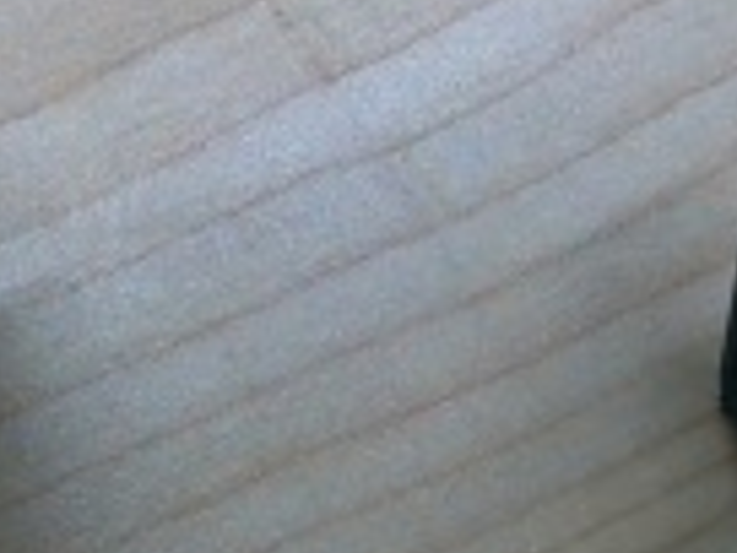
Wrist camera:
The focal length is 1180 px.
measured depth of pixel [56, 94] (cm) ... 11
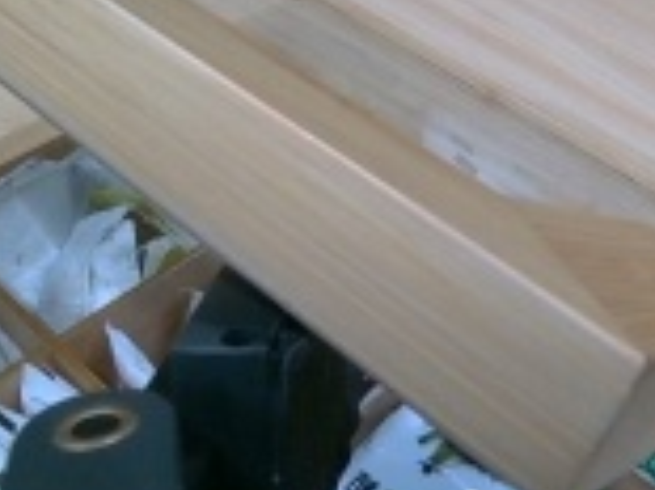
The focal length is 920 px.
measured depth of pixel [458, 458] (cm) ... 23
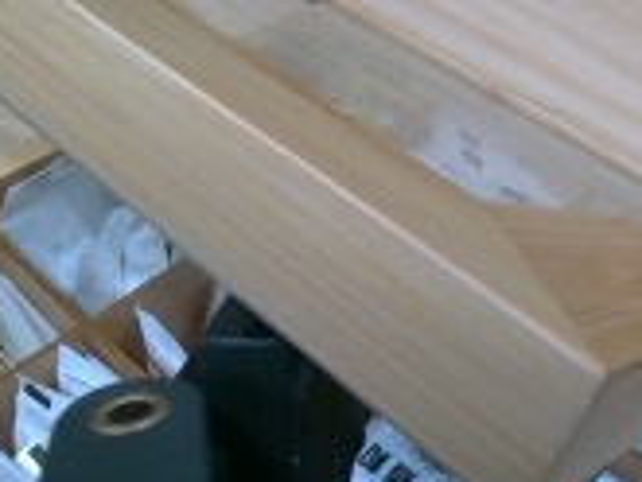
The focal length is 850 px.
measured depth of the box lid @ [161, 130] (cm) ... 8
